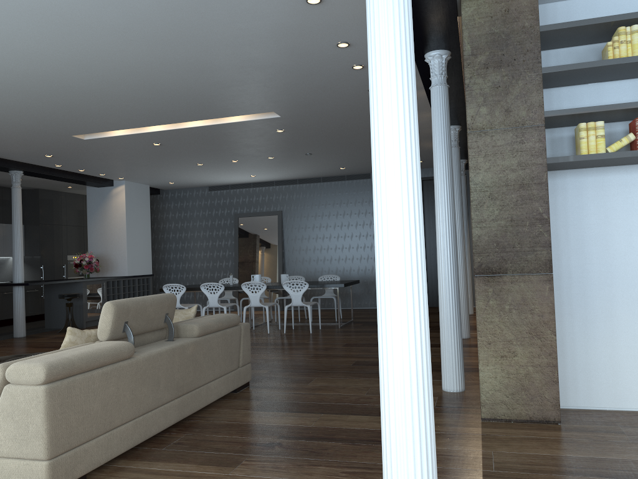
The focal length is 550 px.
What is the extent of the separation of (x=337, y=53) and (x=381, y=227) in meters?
3.50

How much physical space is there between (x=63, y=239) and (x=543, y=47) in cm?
1208

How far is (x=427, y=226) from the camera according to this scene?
12.0 metres

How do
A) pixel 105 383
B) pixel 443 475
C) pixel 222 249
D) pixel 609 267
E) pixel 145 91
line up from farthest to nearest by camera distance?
pixel 222 249 → pixel 145 91 → pixel 609 267 → pixel 105 383 → pixel 443 475

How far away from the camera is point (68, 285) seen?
10668 millimetres

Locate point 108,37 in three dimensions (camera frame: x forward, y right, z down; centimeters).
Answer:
(441, -168, -162)

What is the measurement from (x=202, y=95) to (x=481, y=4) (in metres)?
3.26

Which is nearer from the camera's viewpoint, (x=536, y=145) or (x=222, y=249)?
(x=536, y=145)

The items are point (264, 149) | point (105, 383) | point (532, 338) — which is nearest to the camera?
point (105, 383)

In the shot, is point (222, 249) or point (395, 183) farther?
point (222, 249)

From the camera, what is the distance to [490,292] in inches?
150

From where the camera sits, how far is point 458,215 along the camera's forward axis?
7.53 meters

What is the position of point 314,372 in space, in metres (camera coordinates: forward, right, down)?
(5.67, -0.05, 1.36)

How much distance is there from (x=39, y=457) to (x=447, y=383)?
3.12 metres

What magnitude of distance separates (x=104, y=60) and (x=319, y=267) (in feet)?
26.9

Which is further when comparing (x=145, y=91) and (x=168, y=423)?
(x=145, y=91)

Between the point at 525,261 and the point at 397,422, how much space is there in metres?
2.28

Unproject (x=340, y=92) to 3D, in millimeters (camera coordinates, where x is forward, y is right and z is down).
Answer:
(6165, 240, -1637)

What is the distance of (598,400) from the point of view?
13.0ft

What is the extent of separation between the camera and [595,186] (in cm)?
400

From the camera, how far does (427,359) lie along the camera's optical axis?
1861 millimetres

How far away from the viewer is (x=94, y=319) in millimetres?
10847

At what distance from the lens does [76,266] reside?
11.0 m
